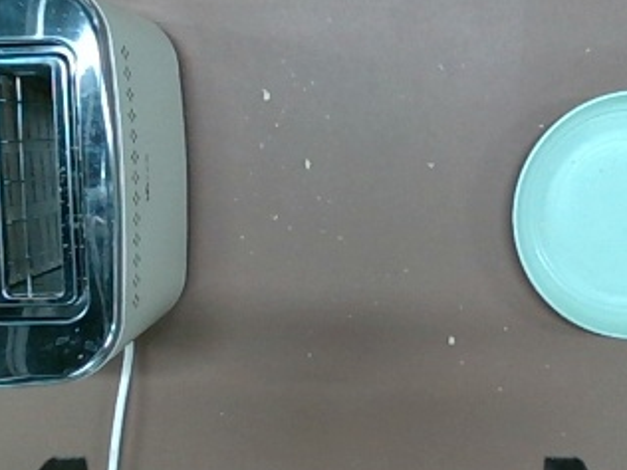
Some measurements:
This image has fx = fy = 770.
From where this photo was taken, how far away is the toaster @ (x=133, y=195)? 490 mm
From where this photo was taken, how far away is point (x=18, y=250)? 486 mm
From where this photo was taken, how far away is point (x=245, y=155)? 636 mm
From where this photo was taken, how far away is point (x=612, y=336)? 611 mm
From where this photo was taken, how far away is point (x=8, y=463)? 689 mm
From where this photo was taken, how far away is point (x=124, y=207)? 473 mm
